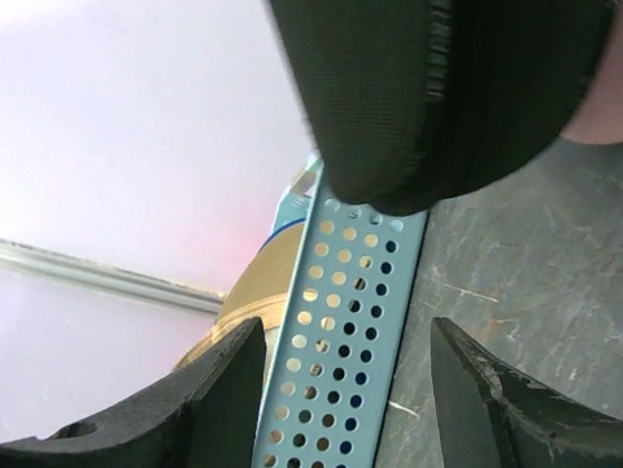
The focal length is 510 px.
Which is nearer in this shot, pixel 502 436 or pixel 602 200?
pixel 502 436

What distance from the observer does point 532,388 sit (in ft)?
0.286

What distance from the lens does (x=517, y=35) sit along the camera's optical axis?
0.108 metres

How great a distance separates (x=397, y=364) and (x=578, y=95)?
24.7 cm

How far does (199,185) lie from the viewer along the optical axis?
0.728 metres

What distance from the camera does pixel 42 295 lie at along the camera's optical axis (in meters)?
0.816

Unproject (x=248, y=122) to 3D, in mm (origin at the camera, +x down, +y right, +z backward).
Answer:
(-138, -77, -651)

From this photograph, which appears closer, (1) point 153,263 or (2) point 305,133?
(2) point 305,133

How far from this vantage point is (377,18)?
0.111 m

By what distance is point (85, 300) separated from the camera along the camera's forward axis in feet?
2.737

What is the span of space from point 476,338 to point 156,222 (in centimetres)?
62.6

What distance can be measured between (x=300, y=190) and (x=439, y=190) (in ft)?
1.040

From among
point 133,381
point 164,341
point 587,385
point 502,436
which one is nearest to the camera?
point 502,436

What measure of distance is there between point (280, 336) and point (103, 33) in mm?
454

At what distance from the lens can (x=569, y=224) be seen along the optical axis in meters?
0.206

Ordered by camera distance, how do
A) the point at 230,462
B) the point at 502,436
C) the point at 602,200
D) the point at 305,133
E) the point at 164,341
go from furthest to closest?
the point at 164,341
the point at 305,133
the point at 602,200
the point at 230,462
the point at 502,436

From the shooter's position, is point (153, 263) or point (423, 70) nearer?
point (423, 70)

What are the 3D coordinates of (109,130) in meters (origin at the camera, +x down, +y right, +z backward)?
(-0.131, -0.257, -0.678)

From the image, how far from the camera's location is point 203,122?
0.658 metres

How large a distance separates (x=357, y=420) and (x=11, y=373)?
59.5cm

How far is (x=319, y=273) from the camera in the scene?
32.3 centimetres

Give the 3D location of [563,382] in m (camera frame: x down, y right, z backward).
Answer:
(0.056, 0.096, -0.181)

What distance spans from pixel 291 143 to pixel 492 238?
1.435 ft
